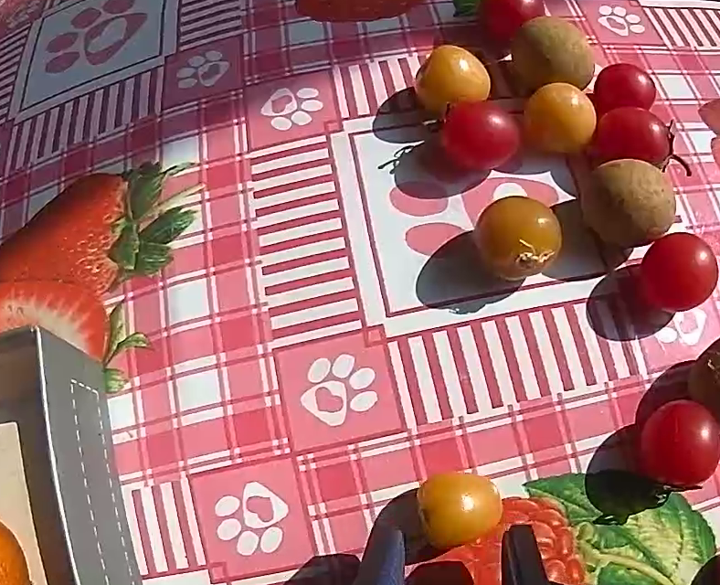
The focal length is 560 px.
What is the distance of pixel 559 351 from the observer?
14.6 centimetres

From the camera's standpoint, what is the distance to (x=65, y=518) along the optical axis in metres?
0.11

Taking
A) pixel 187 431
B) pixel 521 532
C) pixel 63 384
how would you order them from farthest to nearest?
pixel 187 431 → pixel 63 384 → pixel 521 532

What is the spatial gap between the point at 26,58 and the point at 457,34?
0.616ft

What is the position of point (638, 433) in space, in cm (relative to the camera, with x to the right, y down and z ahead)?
(7.5, 3.7, 13.6)

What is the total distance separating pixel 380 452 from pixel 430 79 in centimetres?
10.9

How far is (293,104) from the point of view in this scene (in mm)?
182

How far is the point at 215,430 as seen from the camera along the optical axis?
145 mm

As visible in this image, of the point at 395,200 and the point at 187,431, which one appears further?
the point at 395,200

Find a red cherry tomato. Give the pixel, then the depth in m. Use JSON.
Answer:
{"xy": [679, 441], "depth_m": 0.118}

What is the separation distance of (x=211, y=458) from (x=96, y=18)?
19.9cm

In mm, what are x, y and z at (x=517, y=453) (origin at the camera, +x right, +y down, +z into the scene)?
(41, 41, 137)

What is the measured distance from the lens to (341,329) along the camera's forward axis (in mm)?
153

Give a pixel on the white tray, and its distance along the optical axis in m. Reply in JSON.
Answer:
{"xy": [78, 431], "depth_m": 0.126}

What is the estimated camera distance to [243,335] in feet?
0.51

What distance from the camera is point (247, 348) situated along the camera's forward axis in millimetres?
153

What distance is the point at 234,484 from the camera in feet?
0.46

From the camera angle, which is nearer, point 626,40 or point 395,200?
point 395,200

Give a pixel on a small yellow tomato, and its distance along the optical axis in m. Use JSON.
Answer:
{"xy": [459, 506], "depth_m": 0.120}

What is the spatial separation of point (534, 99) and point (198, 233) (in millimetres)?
108
